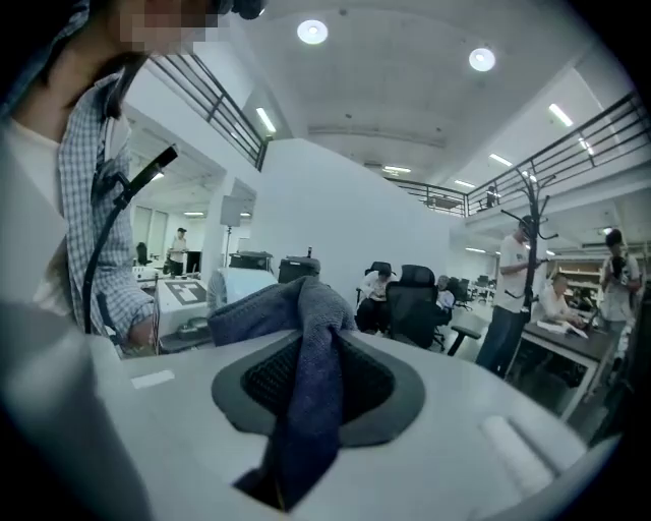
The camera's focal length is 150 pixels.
Do you think the surface at <432, 180> or the surface at <356, 227> is closer to the camera?
surface at <356, 227>
Quick one: depth of the surface at <440, 244>, in cm? Roughly is fine. Leave out the unit.
246
In this picture, how far from the camera is the surface at <446, 234>, in cm? Roughly is fine. Leave out the unit.
246
What depth would a depth sensor at the camera report for the surface at <385, 179>, in cm? Roughly is fine. Leave out the unit.
251
